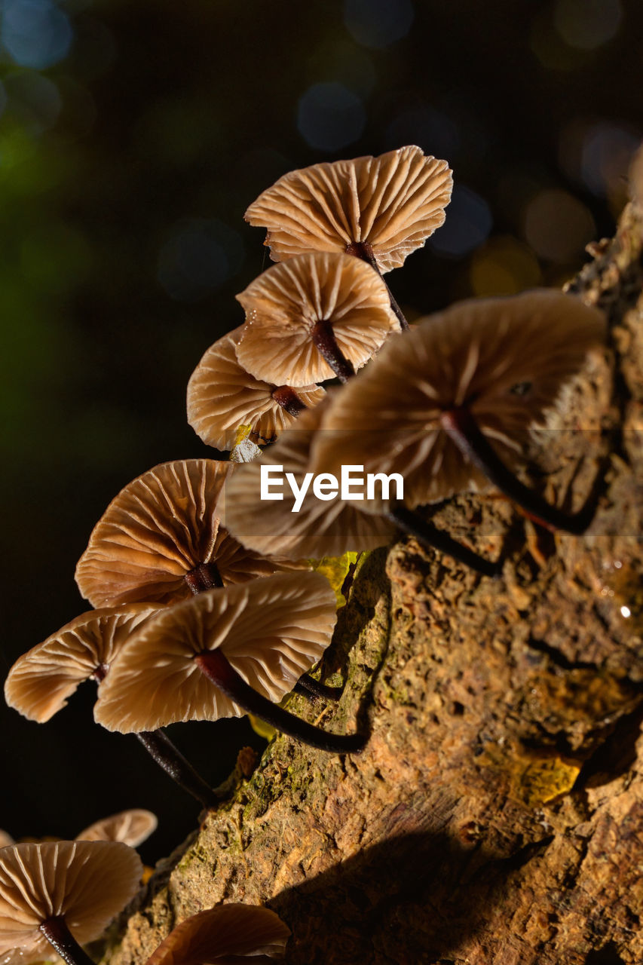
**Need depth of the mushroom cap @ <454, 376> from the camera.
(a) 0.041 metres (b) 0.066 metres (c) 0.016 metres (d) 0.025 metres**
b

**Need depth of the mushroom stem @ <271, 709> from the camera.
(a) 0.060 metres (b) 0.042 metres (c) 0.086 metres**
c

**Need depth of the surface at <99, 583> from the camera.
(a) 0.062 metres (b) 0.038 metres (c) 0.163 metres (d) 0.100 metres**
d

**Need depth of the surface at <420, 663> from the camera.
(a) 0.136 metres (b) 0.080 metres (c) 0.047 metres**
b

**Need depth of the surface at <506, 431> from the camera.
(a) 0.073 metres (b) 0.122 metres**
a

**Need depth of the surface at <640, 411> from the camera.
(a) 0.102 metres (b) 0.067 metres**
b

